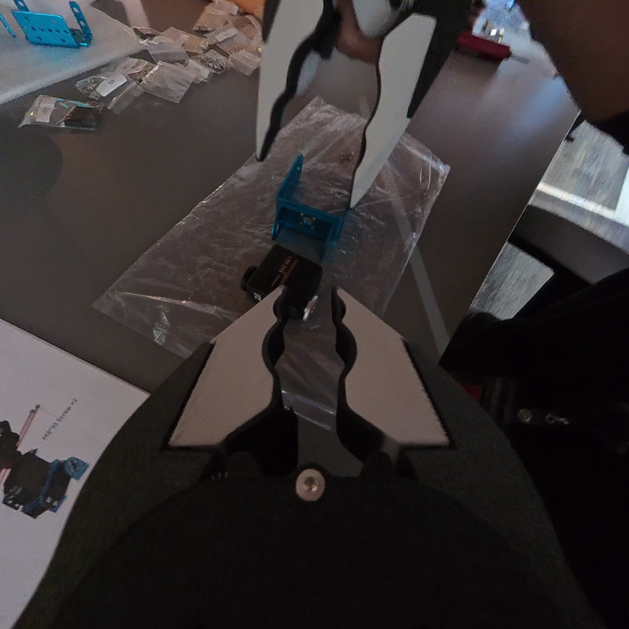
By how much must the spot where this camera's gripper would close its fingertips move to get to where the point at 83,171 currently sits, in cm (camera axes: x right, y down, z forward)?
(-19.5, -10.6, 7.0)

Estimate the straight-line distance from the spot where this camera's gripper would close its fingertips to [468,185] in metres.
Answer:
0.236

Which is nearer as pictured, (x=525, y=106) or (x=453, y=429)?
(x=453, y=429)

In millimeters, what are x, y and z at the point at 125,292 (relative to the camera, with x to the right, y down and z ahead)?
(-131, -16, 183)

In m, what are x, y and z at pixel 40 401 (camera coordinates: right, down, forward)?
(-0.155, 0.049, 0.150)

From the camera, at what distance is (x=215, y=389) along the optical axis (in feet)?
0.250

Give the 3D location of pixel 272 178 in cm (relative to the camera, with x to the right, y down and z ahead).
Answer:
(-3.9, -12.6, 24.5)

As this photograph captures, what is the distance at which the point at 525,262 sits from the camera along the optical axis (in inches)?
50.80

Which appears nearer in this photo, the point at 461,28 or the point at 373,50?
the point at 461,28

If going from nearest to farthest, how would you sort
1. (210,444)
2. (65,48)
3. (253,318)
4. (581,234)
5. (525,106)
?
(210,444) → (253,318) → (65,48) → (525,106) → (581,234)

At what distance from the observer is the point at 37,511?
13.0 cm

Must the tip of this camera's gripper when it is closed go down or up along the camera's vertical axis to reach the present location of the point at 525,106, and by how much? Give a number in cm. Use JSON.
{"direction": "up", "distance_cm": 26.9}

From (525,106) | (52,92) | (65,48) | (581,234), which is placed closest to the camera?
(52,92)

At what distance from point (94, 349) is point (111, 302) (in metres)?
0.032

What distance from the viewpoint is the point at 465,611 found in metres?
0.038

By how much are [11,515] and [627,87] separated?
507 millimetres

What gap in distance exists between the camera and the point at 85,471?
0.139 meters

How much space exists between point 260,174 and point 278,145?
0.151 ft

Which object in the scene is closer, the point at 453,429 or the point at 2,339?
the point at 453,429

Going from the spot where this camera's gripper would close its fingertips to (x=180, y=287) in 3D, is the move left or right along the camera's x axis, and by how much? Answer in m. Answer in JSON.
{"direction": "left", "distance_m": 0.096}

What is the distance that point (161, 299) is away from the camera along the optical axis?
0.603 ft

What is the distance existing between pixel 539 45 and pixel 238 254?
0.654m

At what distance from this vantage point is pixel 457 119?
32.5 cm

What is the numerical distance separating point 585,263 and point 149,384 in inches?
20.93

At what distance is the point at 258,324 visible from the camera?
10.3 centimetres

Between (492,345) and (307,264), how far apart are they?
234mm

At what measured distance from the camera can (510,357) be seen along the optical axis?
258 mm
